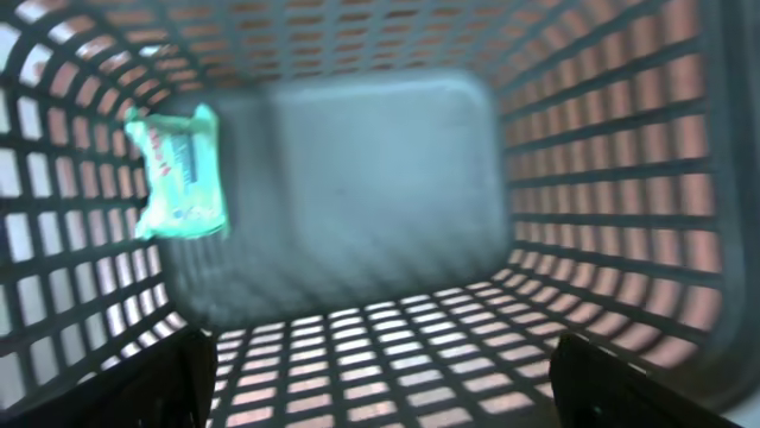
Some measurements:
My fingers vs the dark basket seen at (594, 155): how far apart, left to right? I need it in cm. No need to be exact.
17 to the right
How far does the arm still need to advance before the fingertips are even with the teal packet? I need it in cm. No need to be exact.
23
how far is the dark basket in front of gripper along the direction its pointing
I need it in cm. No need to be exact.
22
